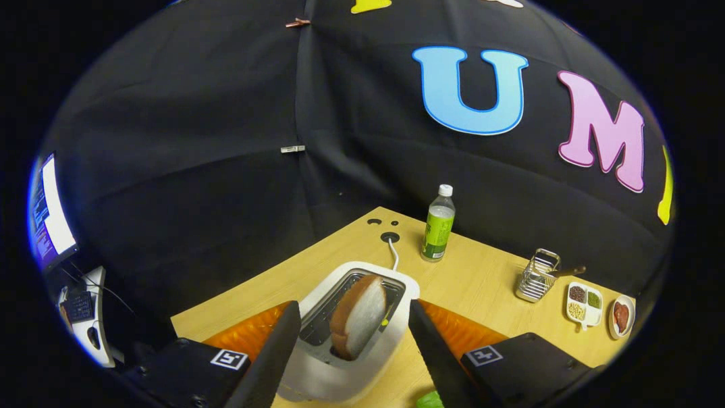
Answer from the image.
The spot at [192, 192] and the wooden desk located at [485, 284] are 89 cm apart.
Measured from the camera, the white toaster located at [350, 381] is 14 cm away.
From the viewpoint of this photo, the wooden desk located at [485, 284] is 45 cm away.
The distance from the camera to the green bottle located at [438, 225] is 50 cm.
The distance between the lens and the spot at [231, 154] is 64 cm.
Given the spot at [377, 277] and the spot at [477, 246], the farther one from the lens is the spot at [477, 246].
From the viewpoint of this photo, the spot at [209, 134] is 55 cm away.
The estimated depth of the spot at [412, 225] from the camera is 72 cm.
